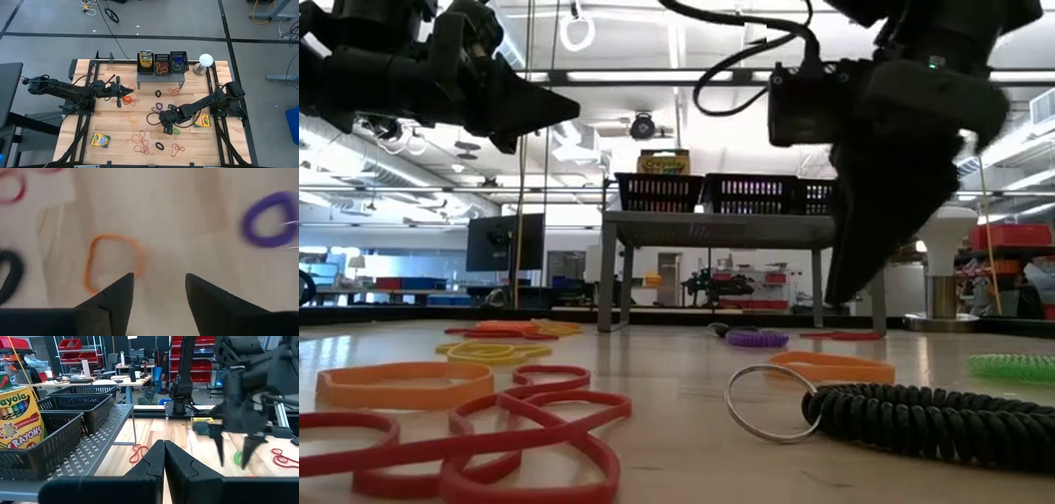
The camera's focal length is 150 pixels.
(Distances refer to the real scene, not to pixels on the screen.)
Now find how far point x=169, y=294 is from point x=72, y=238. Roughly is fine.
11 cm or so.
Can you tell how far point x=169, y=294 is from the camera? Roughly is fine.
It's roughly 14 cm from the lens.
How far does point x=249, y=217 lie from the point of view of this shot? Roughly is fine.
It's about 14 cm away.
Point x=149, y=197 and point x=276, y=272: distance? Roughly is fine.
They're about 14 cm apart.
